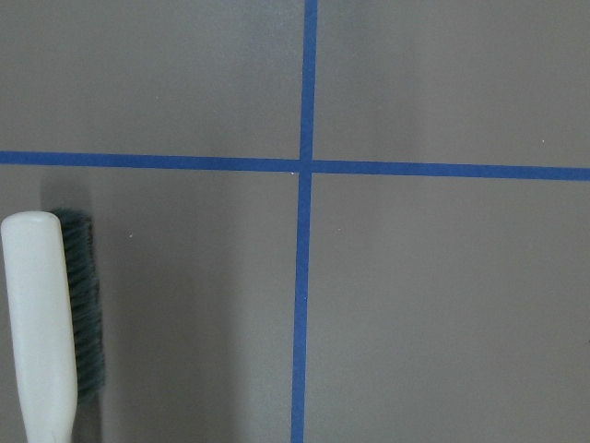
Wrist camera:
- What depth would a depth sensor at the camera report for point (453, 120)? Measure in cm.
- about 33.3 centimeters
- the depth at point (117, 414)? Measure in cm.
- about 33.3 centimeters
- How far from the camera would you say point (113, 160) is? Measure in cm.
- about 32.9 centimeters
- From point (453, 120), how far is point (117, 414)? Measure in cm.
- about 34.9 centimeters
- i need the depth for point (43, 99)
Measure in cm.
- about 32.7 centimeters
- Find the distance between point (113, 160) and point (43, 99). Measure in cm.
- about 7.1 centimeters
